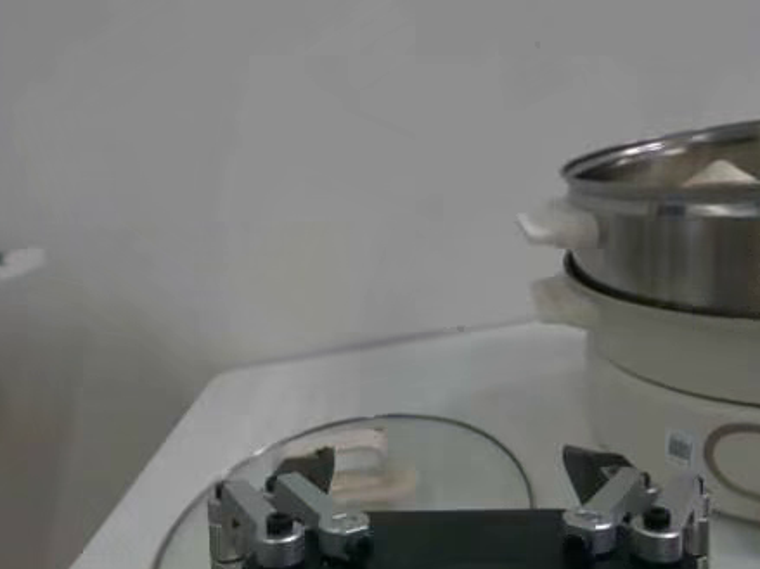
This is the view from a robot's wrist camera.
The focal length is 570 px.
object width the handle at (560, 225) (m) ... 0.057
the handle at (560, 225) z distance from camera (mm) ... 373
